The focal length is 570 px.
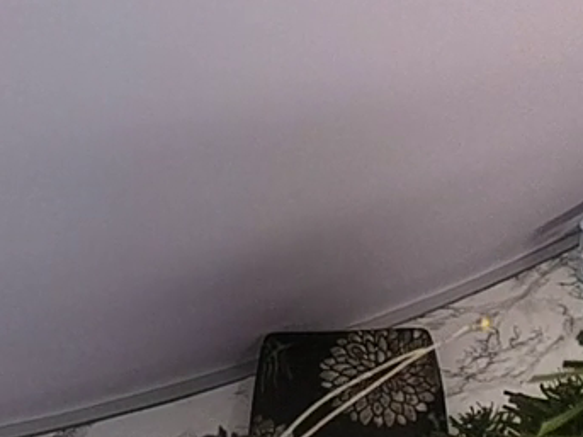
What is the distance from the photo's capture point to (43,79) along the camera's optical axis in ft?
1.378

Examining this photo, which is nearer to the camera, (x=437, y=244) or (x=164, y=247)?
(x=164, y=247)

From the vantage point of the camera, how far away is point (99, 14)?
0.411 meters

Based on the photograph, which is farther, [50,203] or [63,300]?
[63,300]

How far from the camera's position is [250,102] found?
19.73 inches

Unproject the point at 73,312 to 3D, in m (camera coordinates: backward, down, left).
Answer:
(-0.545, 0.098, 0.217)

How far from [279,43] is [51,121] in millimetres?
207

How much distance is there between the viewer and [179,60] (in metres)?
0.456

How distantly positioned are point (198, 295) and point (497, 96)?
393mm

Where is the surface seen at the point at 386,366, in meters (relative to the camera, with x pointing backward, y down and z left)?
(-0.617, 0.163, -0.106)

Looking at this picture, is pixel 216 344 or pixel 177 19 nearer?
pixel 177 19

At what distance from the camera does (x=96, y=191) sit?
48.8 cm

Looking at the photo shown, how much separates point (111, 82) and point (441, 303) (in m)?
0.479

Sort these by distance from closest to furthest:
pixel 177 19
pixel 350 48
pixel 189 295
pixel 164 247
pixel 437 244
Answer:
pixel 177 19
pixel 350 48
pixel 164 247
pixel 189 295
pixel 437 244

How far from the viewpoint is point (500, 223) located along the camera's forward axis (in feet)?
2.354

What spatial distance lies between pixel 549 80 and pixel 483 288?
0.273 metres

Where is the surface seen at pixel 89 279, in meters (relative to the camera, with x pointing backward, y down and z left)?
(-0.533, 0.062, 0.195)

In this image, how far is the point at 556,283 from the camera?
0.709m

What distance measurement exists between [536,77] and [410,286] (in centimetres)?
29.5

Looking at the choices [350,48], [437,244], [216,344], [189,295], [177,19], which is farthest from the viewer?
[437,244]

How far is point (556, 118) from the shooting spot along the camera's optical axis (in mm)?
666

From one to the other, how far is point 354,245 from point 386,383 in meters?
0.156

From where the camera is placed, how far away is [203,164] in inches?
20.27
